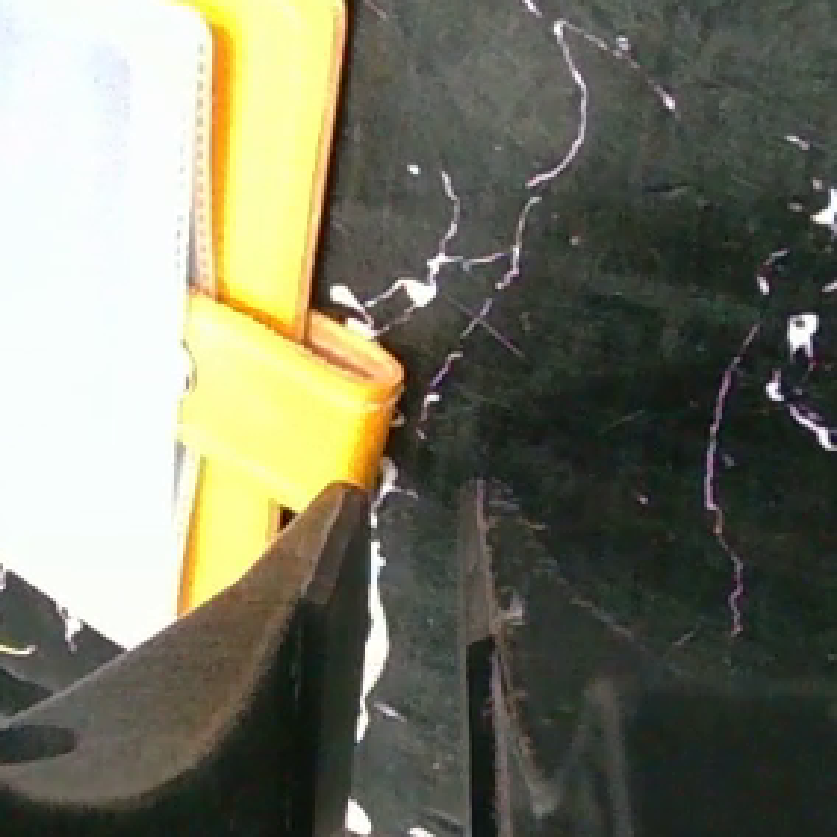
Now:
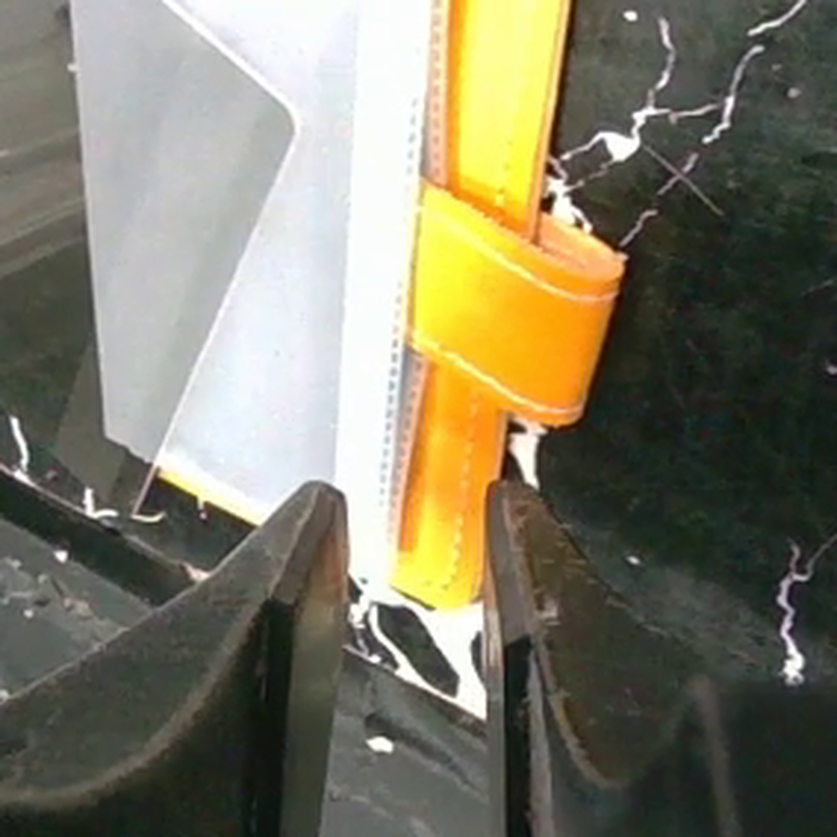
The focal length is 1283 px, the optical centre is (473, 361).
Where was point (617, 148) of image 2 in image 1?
[417, 294]
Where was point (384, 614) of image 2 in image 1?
hidden
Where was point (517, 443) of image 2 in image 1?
hidden
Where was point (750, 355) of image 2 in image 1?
[564, 487]
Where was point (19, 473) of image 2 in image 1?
out of view
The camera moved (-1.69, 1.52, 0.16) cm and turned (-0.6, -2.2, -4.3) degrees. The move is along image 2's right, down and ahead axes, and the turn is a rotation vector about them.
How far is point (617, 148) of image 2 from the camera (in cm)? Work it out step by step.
Match in image 1: (417, 294)
Lens distortion: small
Without the rotation = (417, 294) rotated by (0.6, 2.2, 4.3) degrees = (472, 278)
Parallax in x = 472 - 617 = -145 px
Pixels from centre = 472 - 473 = -1 px
Depth = (focal length × move right - pixels from centre × move ahead) / parallax = (1283 × (-1.69) - (-1) × 0.16) / (-145) = (-2168.27 - (-0.16)) / (-145) = -2168.11 / (-145) = 15.0 cm
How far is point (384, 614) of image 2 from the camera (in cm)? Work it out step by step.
Match in image 1: hidden, so can't triangulate
Depth by eye ≈ 20.0 cm
